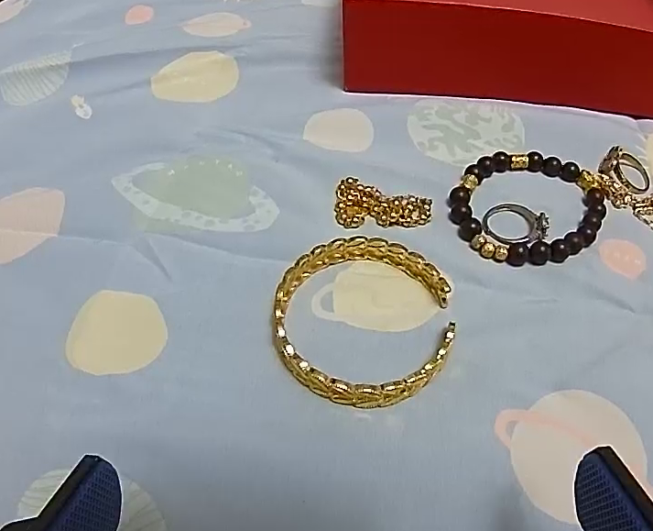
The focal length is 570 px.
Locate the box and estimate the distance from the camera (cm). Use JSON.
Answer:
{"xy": [551, 63], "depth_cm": 23.6}

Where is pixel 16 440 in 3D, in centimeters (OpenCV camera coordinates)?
(-9.6, 5.2, 15.0)

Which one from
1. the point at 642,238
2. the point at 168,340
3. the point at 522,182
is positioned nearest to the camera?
the point at 168,340

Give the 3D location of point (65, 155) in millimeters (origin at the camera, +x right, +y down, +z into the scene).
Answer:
(-119, -51, 237)

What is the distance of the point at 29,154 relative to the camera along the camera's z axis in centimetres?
24.0

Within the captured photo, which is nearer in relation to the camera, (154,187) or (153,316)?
(153,316)

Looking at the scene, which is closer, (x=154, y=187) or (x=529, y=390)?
(x=529, y=390)

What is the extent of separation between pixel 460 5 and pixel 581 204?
0.099 m

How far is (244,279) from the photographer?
18.9 centimetres

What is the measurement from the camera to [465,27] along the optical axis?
0.751 ft

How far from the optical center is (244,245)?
0.651 ft

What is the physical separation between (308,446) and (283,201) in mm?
97

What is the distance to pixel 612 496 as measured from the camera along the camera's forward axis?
0.295 ft

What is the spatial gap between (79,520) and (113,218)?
0.139m

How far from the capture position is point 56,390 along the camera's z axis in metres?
0.161

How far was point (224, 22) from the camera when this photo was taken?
12.41 inches

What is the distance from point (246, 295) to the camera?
7.24 inches

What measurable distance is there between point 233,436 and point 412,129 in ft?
0.497
